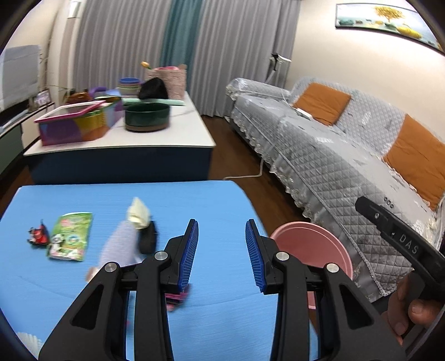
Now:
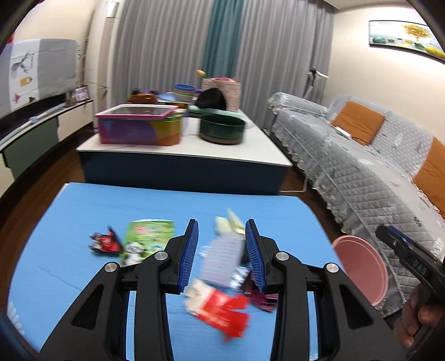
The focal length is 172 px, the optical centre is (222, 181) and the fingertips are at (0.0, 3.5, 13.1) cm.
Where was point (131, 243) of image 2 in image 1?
[55, 235]
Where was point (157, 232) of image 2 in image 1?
[76, 224]
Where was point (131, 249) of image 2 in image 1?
[54, 240]
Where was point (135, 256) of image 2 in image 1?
[56, 246]
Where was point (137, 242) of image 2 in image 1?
[60, 234]
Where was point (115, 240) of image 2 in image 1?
[44, 233]
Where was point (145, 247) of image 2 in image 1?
[64, 238]
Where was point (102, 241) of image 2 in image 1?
[35, 234]
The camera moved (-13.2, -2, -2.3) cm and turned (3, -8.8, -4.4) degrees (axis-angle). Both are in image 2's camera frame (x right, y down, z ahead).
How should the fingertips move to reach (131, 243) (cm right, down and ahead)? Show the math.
Same point in image 1: (55, 235)
Lens distortion: too large to triangulate
Depth ≈ 26.4 cm
Right of the camera ≈ -16.6 cm
Down from the camera ≈ 11.4 cm
From the fingertips = (right, down, depth) − fingertips = (-16.6, 11.4, 26.4) − (0.0, 3.5, 13.1) = (-16.6, 7.9, 13.3) cm
Between the fingers? no
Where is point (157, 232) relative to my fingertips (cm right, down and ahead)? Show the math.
Same point in image 1: (76, 224)
Lens distortion: too large to triangulate
Depth ≈ 30.1 cm
Right of the camera ≈ -12.6 cm
Down from the camera ≈ 9.8 cm
From the fingertips = (right, down, depth) − fingertips = (-12.6, 9.8, 30.1) − (0.0, 3.5, 13.1) = (-12.6, 6.3, 17.0) cm
Between the fingers? no
